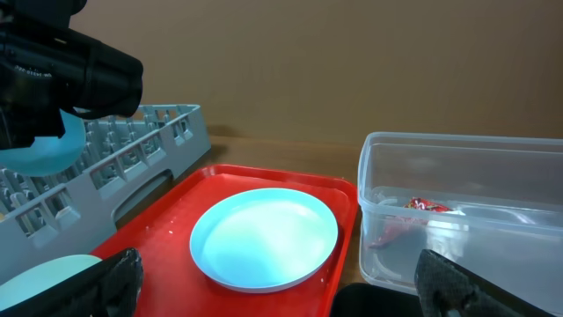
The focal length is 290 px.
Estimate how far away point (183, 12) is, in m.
0.628
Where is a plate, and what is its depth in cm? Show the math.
Location: (265, 234)
Edge pixels: (190, 240), (336, 240)
Apparent size = 336 − 190 = 146 px
Physical size ≈ 18.0 cm
Distance from the camera = focal length × physical size ÷ apparent size = 290 × 18.0 ÷ 146 = 35.8 cm
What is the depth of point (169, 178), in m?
0.521
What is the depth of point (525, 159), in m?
0.346
